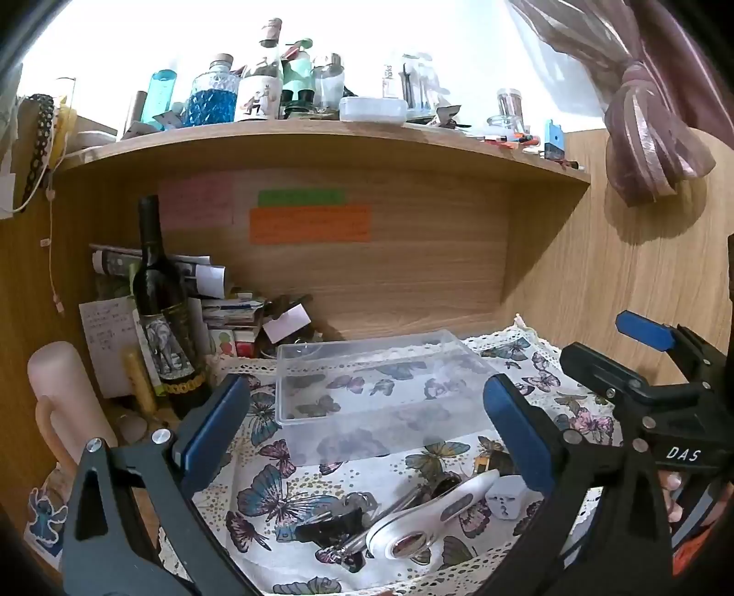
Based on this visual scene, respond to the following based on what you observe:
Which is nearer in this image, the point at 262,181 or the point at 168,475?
the point at 168,475

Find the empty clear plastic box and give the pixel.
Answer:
(380, 381)

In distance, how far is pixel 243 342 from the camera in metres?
0.381

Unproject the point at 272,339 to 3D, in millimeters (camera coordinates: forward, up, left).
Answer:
(419, -68, 147)

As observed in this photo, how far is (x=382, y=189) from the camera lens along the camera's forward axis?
0.470m

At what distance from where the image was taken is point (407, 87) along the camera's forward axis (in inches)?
15.09

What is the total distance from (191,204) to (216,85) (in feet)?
0.774

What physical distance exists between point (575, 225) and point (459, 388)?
0.341m

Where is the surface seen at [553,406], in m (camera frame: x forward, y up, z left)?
(0.312, -0.156, -0.263)

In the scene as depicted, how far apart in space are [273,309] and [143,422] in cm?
27.6

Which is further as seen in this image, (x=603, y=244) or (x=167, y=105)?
(x=603, y=244)

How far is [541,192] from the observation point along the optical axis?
444 mm

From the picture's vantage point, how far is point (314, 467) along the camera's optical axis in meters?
0.256

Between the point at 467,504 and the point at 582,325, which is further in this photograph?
the point at 582,325

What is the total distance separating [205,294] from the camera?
1.143ft

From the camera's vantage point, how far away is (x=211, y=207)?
40.6 cm

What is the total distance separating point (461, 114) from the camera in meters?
0.479

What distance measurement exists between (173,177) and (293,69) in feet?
0.863
